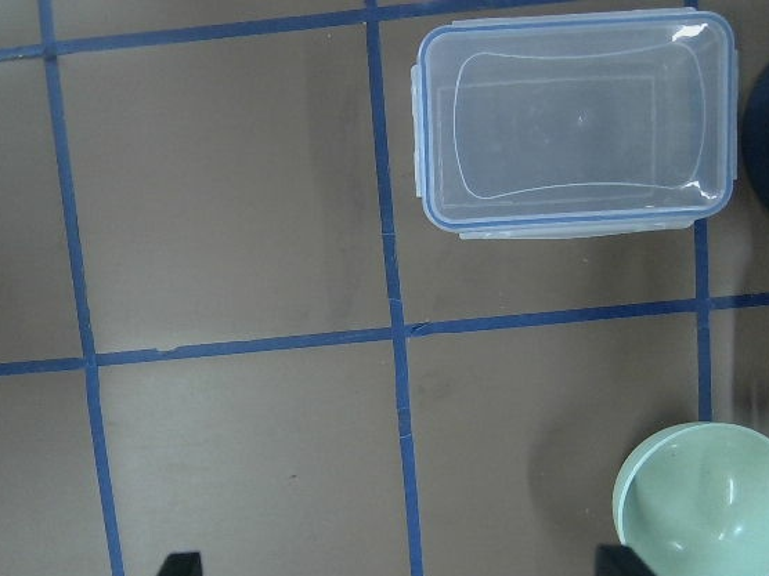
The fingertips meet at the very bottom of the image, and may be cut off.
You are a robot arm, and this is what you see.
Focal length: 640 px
Q1. What distance along the pointing axis separates the jaws from the green bowl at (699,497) (centimetres)? Roughly is fine.
A1. about 34 centimeters

Q2. Measure the sideways offset of the green bowl from the jaws. Give it in centimetres. Roughly is fine.
A2. right by 27 centimeters

